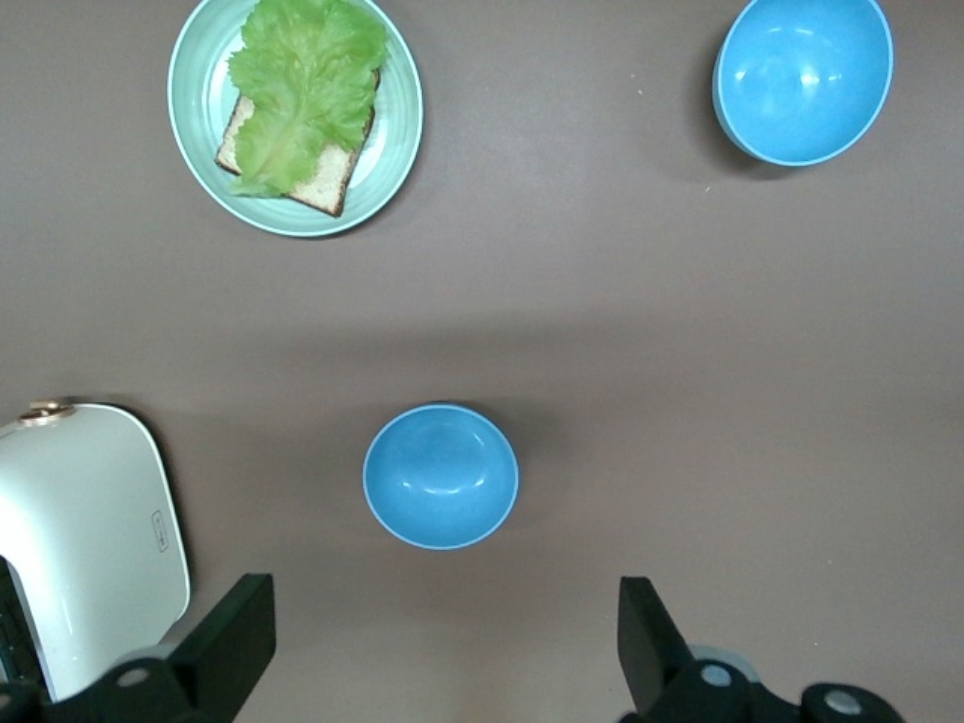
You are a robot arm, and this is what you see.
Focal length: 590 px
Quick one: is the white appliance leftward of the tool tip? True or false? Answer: True.
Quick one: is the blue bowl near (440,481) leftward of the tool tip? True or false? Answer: True.
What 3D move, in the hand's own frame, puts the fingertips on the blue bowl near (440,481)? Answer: Left 1.3 inches, down 3.1 inches and forward 15.2 inches.
